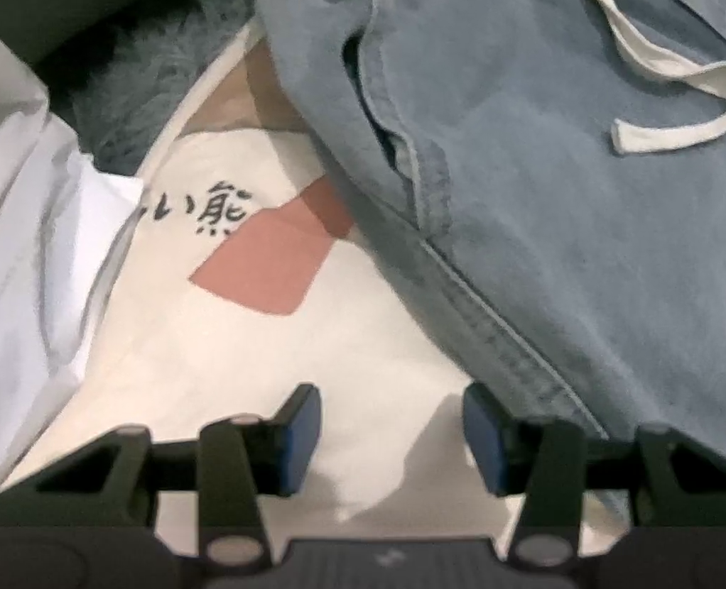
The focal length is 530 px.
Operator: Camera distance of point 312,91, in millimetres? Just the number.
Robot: 167
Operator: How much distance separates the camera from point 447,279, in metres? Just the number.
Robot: 0.16
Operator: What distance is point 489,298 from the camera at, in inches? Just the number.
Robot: 6
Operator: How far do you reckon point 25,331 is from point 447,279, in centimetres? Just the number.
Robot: 15
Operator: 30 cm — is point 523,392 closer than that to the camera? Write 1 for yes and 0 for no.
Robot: 1
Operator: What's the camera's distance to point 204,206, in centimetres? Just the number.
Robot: 19
